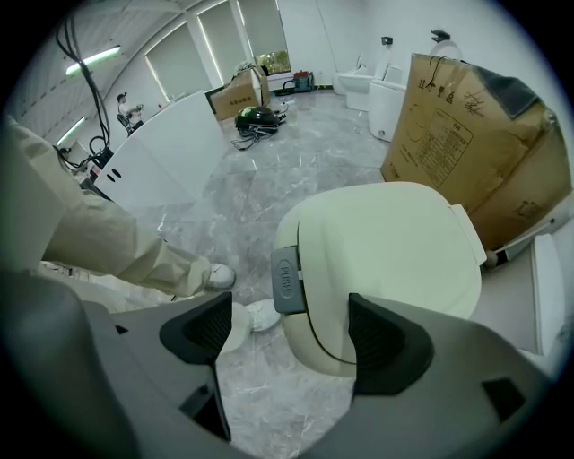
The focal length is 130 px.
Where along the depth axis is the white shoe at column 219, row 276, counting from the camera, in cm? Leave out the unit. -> 48.6
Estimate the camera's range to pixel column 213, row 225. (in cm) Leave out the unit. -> 68.6
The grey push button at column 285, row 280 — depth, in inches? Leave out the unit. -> 4.7
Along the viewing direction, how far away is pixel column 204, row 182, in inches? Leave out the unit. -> 34.3
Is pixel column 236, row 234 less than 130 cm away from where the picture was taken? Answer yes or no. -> Yes.
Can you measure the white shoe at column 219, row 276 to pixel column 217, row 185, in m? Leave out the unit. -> 0.649
